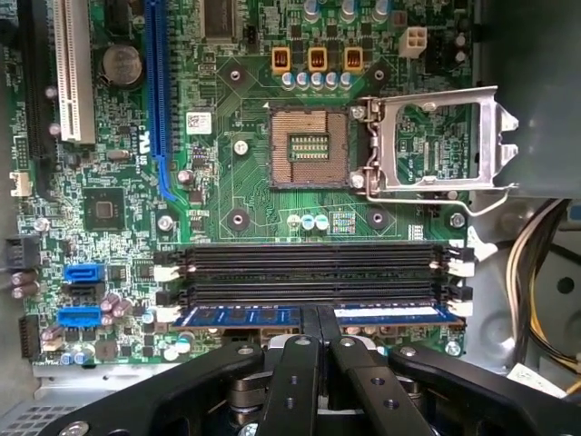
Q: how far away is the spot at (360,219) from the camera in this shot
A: 19.3 centimetres
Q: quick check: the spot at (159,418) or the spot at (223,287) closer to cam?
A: the spot at (159,418)
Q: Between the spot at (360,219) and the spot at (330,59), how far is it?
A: 8.4 centimetres
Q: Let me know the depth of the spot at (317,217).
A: 19.2 centimetres
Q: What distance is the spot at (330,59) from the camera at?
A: 18.4 centimetres
